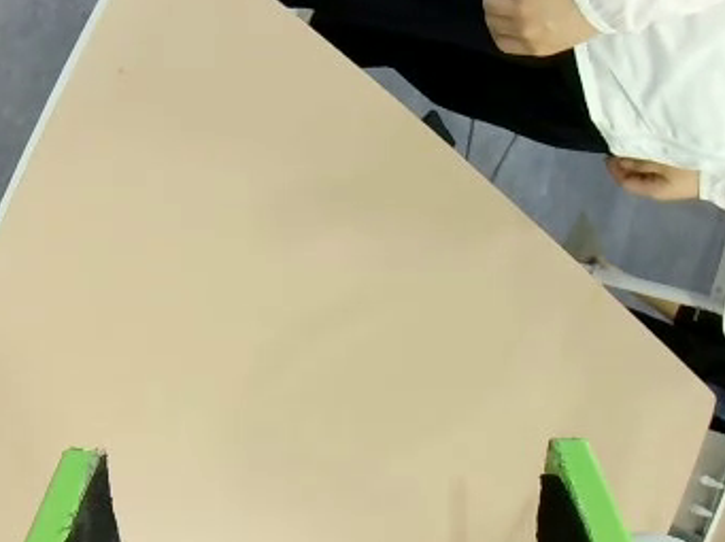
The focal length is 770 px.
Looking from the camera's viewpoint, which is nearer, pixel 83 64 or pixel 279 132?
pixel 83 64

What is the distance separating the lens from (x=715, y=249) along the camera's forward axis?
3.262 metres

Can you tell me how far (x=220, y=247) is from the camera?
44.9cm

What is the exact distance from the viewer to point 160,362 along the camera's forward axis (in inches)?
17.08

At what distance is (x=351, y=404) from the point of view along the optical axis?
1.827 ft

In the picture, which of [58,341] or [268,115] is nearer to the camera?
[58,341]

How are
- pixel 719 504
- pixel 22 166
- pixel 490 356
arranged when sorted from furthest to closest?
pixel 719 504, pixel 490 356, pixel 22 166

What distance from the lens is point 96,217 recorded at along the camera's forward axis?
1.271 ft

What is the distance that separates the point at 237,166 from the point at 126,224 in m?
0.079

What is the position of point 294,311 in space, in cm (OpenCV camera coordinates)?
(-4.4, 2.6, 49.9)

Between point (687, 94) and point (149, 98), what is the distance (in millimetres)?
502

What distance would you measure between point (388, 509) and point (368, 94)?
1.085ft

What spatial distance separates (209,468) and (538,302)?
1.211 ft

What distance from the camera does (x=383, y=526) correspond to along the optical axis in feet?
2.012

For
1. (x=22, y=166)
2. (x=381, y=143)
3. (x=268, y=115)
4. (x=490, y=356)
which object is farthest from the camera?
(x=490, y=356)

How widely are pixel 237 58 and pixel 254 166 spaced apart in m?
0.066

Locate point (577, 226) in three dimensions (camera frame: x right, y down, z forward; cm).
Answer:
(65.8, -13.4, 230.5)

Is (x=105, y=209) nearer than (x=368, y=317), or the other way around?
(x=105, y=209)

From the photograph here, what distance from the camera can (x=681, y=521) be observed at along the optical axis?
6.116 ft

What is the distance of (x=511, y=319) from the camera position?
2.251ft

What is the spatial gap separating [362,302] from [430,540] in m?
0.262

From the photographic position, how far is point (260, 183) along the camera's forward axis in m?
0.461

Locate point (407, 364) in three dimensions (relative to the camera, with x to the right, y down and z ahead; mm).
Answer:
(35, 72, 593)
